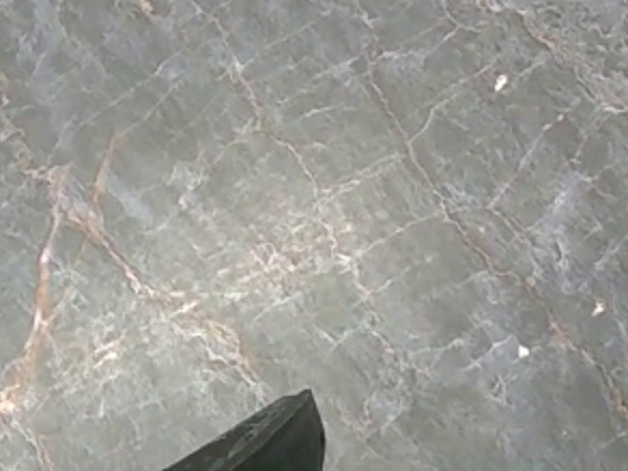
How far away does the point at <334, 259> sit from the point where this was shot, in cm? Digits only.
26.9
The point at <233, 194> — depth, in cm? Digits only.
28.0
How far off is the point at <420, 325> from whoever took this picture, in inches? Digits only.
10.2
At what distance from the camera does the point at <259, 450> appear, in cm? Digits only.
11.9
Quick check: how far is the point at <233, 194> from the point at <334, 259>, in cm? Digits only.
3.5
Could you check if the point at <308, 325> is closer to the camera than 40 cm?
Yes
